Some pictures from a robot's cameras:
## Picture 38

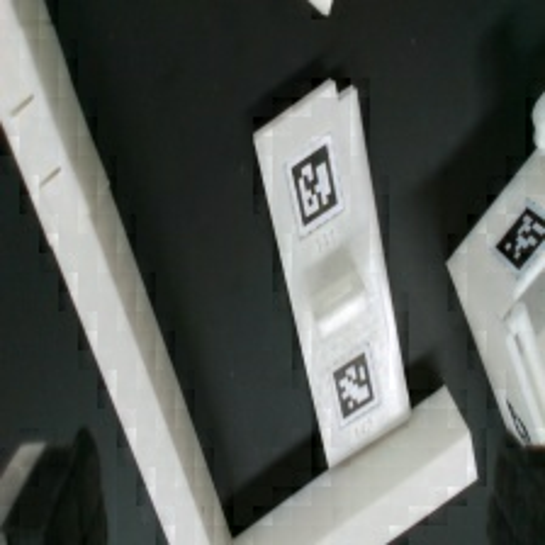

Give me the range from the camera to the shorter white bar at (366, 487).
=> 23.4 centimeters.
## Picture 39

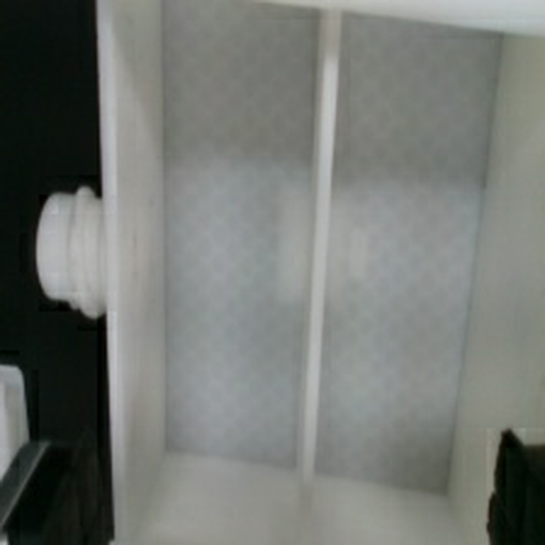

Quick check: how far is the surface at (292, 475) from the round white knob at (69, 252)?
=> 10.0 centimeters.
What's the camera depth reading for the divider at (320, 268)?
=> 14.7 centimeters.
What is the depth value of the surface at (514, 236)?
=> 13.6 centimeters.
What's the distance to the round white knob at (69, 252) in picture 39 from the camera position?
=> 12.1 centimeters.
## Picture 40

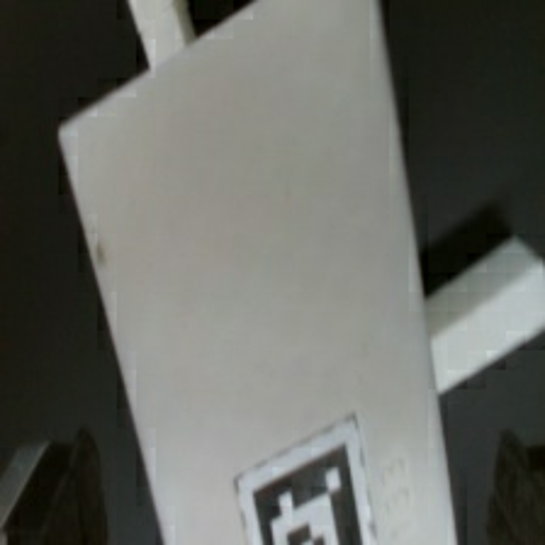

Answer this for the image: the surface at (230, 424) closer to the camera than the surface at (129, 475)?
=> Yes.
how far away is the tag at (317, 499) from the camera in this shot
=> 8.0 centimeters.
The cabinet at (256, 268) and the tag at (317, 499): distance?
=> 3.1 centimeters.
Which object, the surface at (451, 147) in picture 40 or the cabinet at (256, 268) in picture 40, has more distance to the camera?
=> The surface at (451, 147) in picture 40.
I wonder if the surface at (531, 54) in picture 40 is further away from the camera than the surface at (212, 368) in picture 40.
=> Yes.
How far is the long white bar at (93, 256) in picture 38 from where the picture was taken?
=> 18.4 centimeters.
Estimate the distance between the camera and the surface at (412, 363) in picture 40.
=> 7.5 centimeters.
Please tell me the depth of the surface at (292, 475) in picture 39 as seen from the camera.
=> 16.6 centimeters.
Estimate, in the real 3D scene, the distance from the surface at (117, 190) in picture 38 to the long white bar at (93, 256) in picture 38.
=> 3.3 centimeters.
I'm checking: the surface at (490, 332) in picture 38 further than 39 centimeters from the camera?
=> No.
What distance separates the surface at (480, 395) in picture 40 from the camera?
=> 25.6 centimeters.
